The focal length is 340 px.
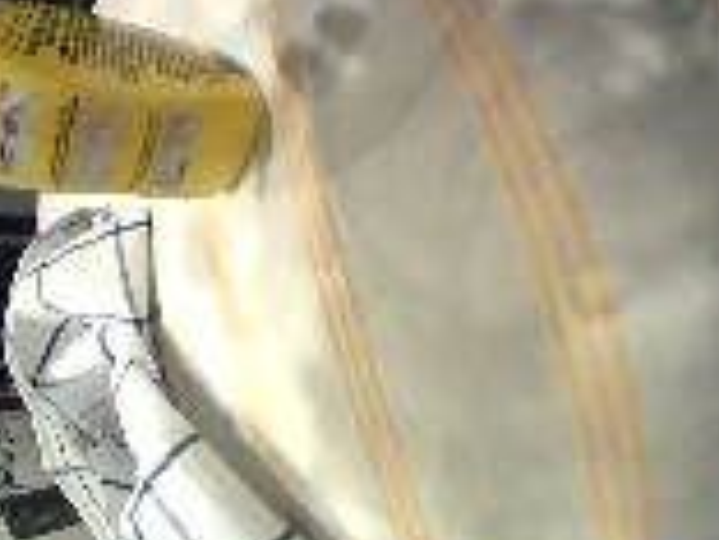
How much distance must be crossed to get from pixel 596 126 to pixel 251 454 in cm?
17.6

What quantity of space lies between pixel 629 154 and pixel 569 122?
0.015 meters

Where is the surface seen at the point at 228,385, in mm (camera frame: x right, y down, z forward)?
(-61, 53, 153)

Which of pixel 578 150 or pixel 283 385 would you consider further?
pixel 283 385

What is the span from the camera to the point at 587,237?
0.066 m

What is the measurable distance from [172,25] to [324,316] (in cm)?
23.9

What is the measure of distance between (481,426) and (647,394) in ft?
0.135

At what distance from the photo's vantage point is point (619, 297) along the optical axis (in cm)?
6.2

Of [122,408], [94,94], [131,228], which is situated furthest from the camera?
[131,228]

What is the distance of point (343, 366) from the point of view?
10.9cm

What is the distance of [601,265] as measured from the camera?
6.4 cm

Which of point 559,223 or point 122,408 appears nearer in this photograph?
point 559,223

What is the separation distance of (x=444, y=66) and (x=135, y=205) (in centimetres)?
21.7

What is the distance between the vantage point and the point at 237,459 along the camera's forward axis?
0.510 feet

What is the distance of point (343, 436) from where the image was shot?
0.366 feet

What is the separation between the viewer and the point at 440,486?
9.0 centimetres

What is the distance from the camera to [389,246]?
0.097 meters

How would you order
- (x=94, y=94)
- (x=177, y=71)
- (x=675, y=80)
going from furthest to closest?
(x=177, y=71) > (x=94, y=94) > (x=675, y=80)

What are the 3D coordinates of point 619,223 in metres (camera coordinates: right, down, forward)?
(0.055, -0.009, 0.061)

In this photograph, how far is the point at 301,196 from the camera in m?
0.117

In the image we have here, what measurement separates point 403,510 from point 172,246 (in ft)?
0.552

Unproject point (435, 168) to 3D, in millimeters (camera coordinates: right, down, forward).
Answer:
(20, -26, 87)

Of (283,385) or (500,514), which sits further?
(283,385)
